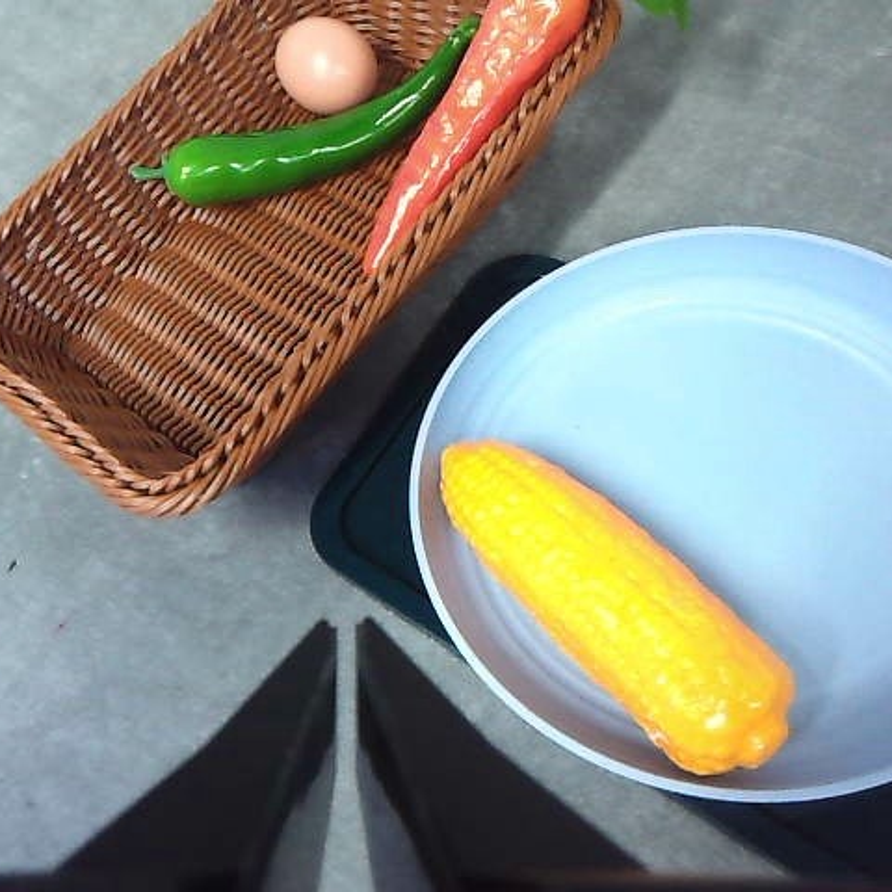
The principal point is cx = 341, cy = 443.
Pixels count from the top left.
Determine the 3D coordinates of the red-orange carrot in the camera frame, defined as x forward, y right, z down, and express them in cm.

(33.2, 5.2, -13.2)

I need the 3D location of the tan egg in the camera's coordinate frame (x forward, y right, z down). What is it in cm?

(39.6, -0.7, -18.1)

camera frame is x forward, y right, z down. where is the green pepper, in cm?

(39.2, -2.3, -13.6)

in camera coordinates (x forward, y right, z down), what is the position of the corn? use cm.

(25.0, 8.2, 4.7)

